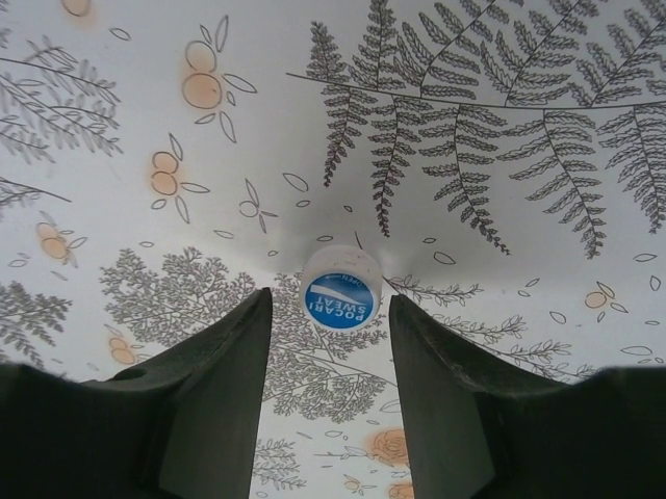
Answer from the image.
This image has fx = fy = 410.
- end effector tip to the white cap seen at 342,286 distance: 1.7 centimeters
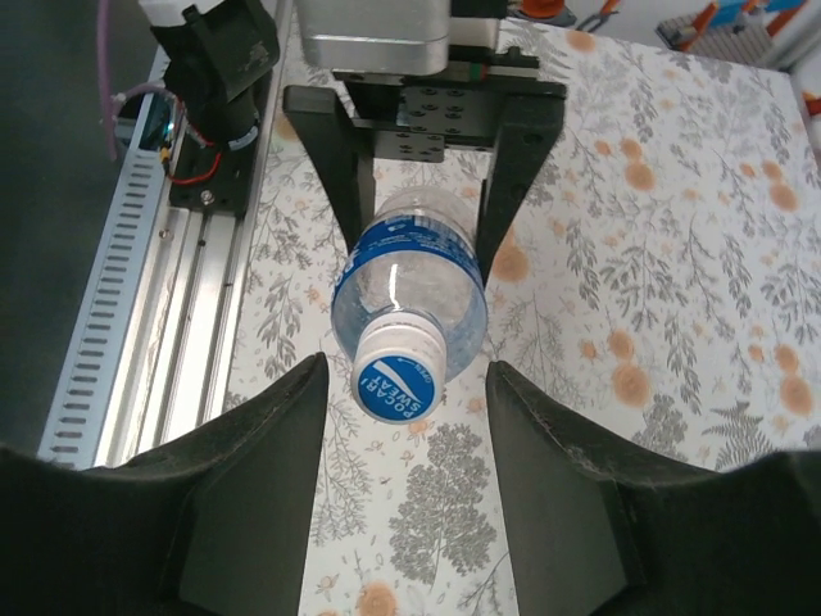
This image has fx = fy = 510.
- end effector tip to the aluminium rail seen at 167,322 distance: 35.6 centimeters
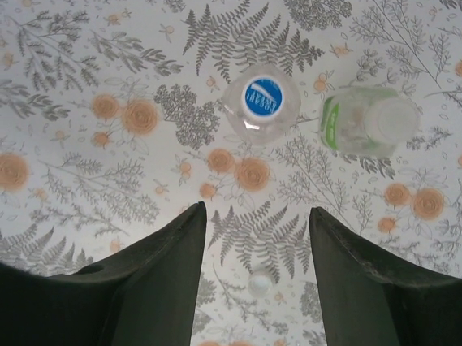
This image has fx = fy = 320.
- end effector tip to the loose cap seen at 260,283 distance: 26.9 centimeters
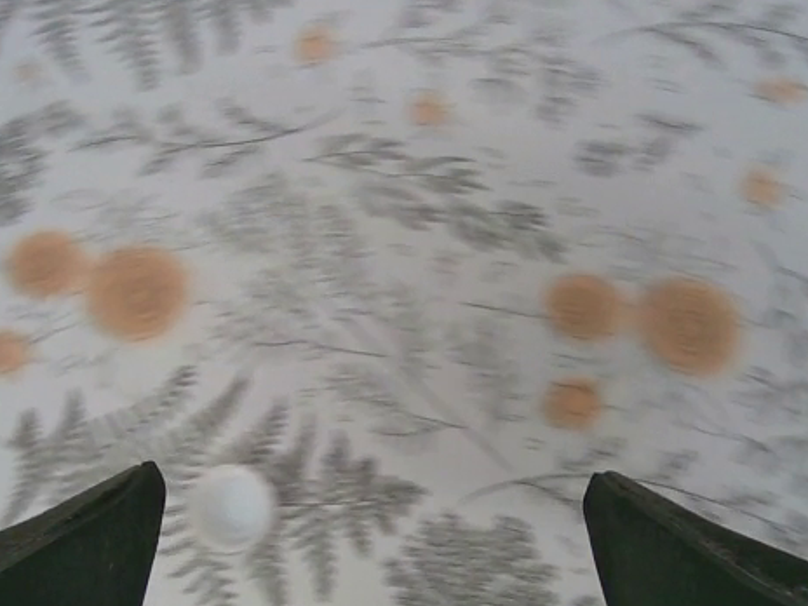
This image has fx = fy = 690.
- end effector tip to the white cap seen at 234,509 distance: 11.8 centimeters
